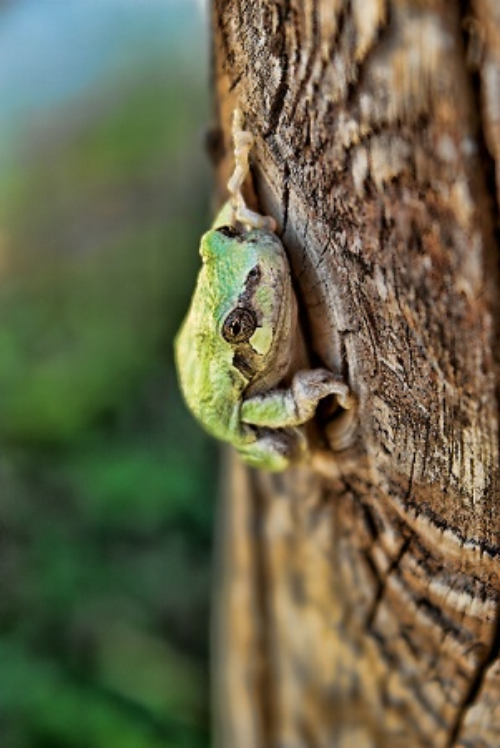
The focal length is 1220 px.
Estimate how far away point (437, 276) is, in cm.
10.0
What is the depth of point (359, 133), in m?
0.101
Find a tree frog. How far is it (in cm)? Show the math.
Position in the image: (248, 336)
Endpoints: (235, 113), (268, 469)
Size in pixels = √((268 - 235)² + (469 - 113)²) = 358 px
Real size ≈ 3.6 cm
Distance from the camera = focal length · real size / size in pixels = 1220 · 3.6 / 358 = 12.3 cm
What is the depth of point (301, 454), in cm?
12.9
